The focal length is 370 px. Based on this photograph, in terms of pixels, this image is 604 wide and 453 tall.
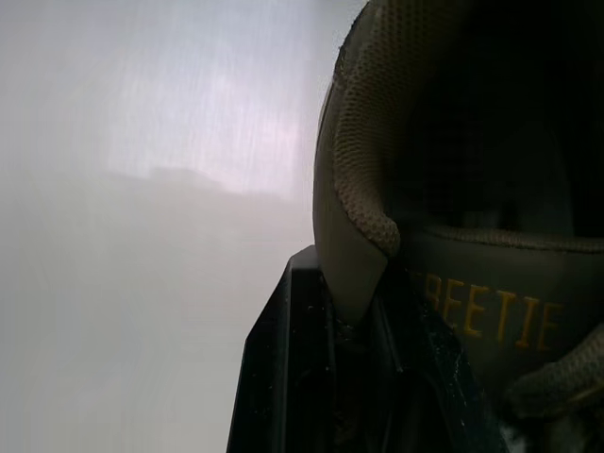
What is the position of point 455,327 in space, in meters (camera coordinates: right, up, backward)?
(0.031, -0.021, -0.077)

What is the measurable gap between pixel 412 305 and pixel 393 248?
0.036ft

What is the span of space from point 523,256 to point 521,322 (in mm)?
13

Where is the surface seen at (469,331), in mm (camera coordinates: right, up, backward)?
(34, -22, -76)

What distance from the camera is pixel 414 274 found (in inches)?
3.19

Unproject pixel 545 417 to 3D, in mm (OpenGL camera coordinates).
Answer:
(41, -32, -62)

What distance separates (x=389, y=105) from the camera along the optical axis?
2.43 inches

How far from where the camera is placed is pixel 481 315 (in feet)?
0.245

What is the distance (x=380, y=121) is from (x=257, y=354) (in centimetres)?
4.4

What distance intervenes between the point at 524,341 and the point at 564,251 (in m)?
0.019

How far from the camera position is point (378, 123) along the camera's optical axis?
6.3 cm

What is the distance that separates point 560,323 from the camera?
6.8 cm

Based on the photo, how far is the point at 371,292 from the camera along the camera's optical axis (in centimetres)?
6.8

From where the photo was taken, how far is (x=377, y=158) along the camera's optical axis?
66 millimetres

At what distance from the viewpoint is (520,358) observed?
0.071 meters

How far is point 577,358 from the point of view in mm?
59
